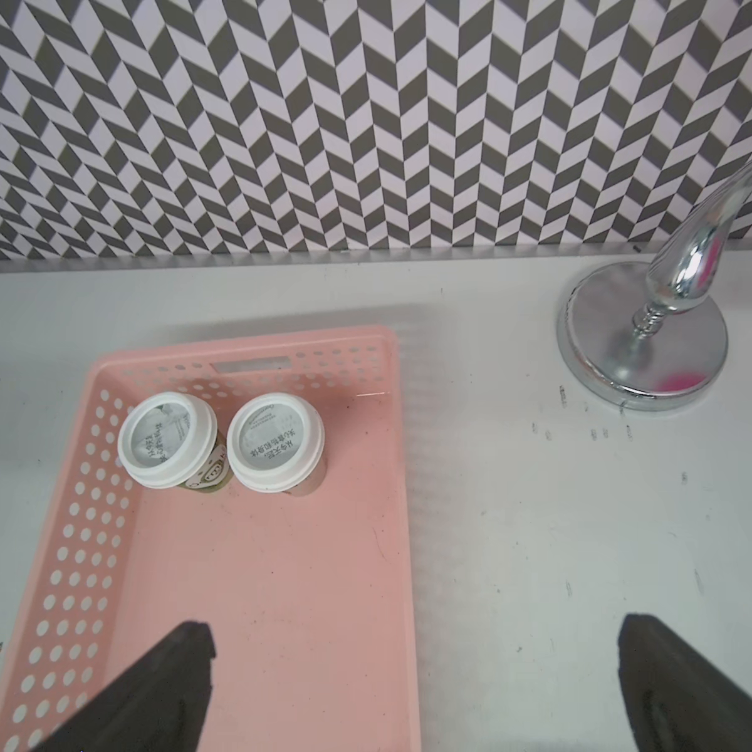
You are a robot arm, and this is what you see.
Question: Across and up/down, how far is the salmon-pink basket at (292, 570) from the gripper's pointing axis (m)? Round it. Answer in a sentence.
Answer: It's 0.08 m left and 0.18 m down in the gripper's frame.

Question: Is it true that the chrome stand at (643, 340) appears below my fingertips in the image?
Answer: No.

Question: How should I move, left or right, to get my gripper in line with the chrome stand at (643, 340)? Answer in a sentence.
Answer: To grasp the chrome stand at (643, 340), the jaws have to slide right.

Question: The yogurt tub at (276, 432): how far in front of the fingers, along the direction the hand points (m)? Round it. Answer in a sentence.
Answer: Measured along the approach axis, the fingertips are short of the yogurt tub at (276, 432) by 0.21 m.

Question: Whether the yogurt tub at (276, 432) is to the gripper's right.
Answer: No

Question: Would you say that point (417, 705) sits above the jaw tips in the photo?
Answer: No.

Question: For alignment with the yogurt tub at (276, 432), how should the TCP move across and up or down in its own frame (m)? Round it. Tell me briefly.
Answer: Move the gripper 0.09 m left and 0.08 m down.

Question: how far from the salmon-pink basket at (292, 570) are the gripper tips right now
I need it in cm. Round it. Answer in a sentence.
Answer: Measured at the fingertips, my distance to the salmon-pink basket at (292, 570) is 27 cm.

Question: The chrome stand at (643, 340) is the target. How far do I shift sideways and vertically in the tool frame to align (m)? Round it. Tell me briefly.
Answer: The gripper should go 0.23 m right and 0.05 m down.

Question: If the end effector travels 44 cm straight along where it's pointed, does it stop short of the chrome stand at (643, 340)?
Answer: No

